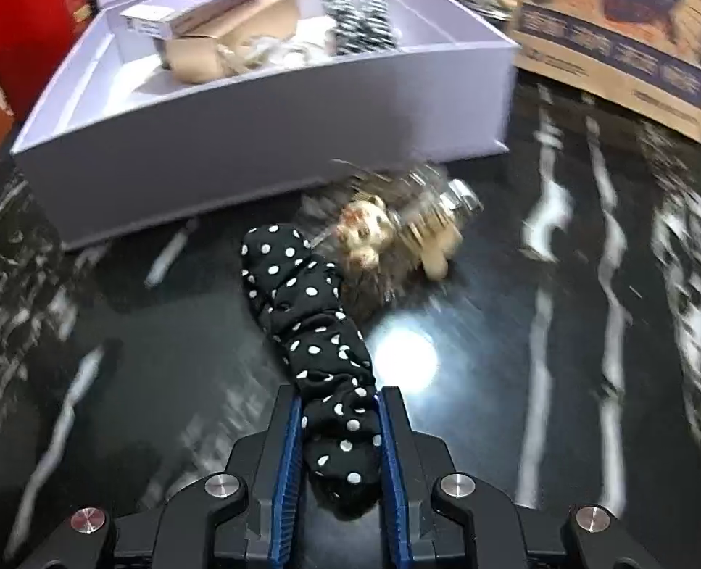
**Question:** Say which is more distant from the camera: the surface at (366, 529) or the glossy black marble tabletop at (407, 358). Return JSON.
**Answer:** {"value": "glossy black marble tabletop at (407, 358)"}

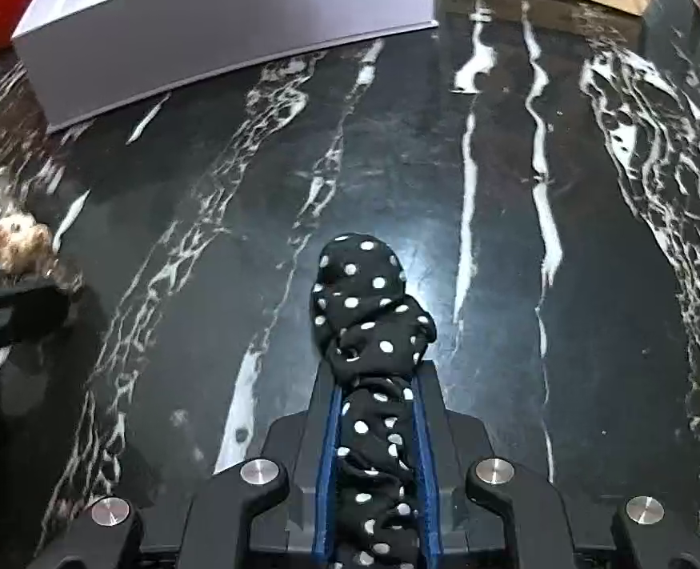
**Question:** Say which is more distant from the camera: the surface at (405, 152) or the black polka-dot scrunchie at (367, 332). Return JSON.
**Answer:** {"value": "surface at (405, 152)"}

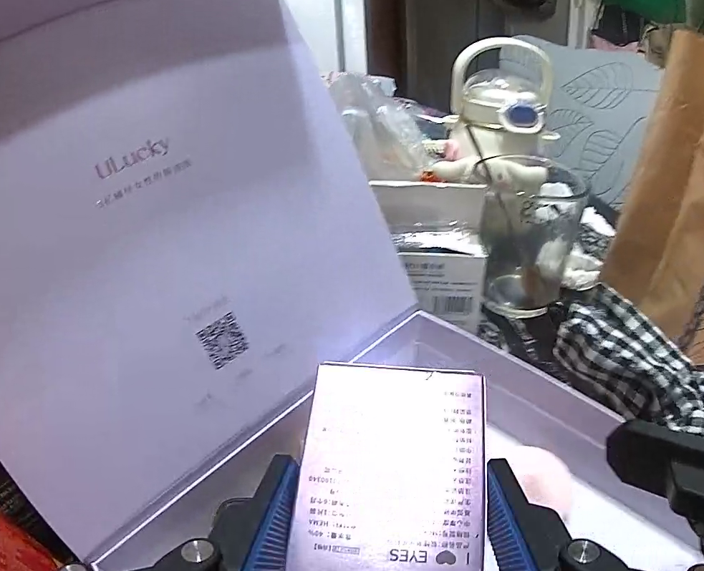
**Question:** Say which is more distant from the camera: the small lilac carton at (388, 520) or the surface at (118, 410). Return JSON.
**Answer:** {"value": "surface at (118, 410)"}

